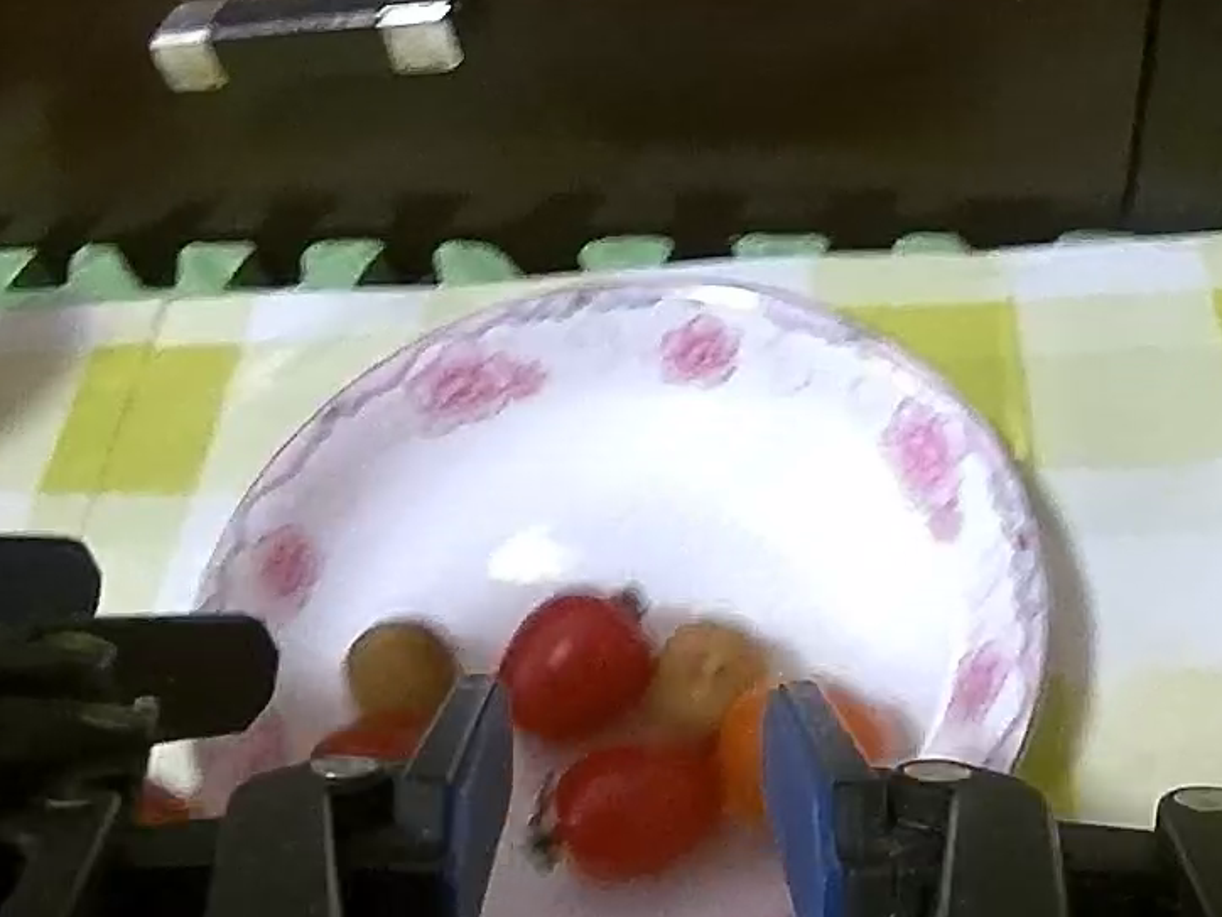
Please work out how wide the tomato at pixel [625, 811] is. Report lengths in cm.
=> about 3.5cm
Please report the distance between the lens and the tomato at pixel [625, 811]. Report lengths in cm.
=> about 23.1cm
